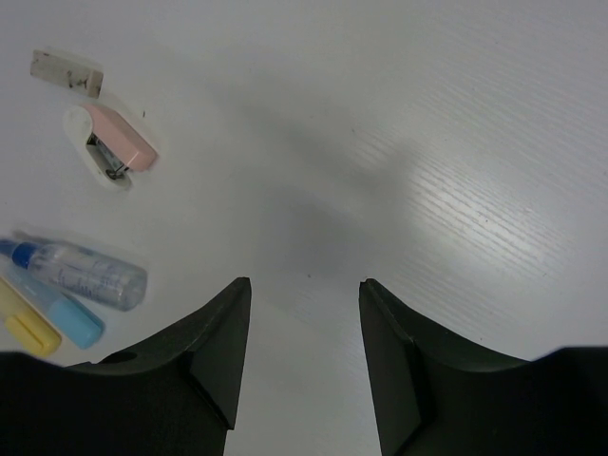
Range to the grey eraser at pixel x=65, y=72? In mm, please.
~285 mm
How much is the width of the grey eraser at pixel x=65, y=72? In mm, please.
~26 mm
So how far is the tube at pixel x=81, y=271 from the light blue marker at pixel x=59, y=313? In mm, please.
~53 mm
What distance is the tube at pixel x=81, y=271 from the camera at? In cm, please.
~29.1 cm
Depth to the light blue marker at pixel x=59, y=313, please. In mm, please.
~311 mm
